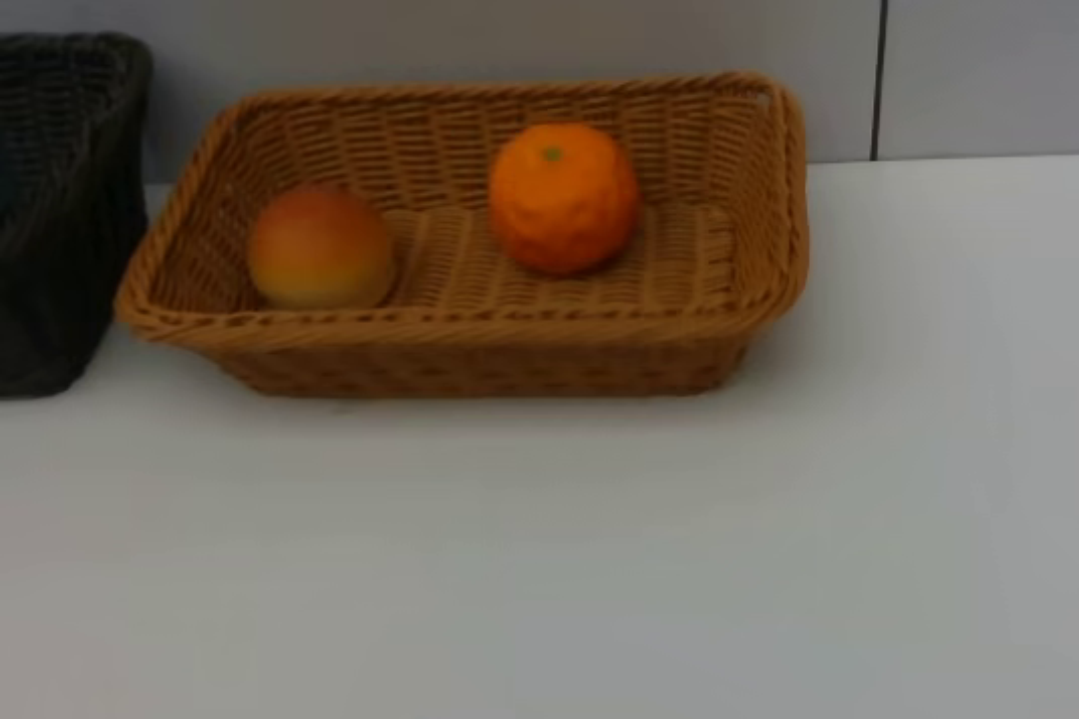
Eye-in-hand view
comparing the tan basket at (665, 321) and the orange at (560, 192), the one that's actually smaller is the orange.
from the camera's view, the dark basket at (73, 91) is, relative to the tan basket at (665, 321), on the left.
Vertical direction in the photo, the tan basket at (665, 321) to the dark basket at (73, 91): up.
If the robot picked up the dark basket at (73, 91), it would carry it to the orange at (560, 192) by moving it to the right in the frame.
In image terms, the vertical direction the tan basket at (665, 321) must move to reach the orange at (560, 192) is up.
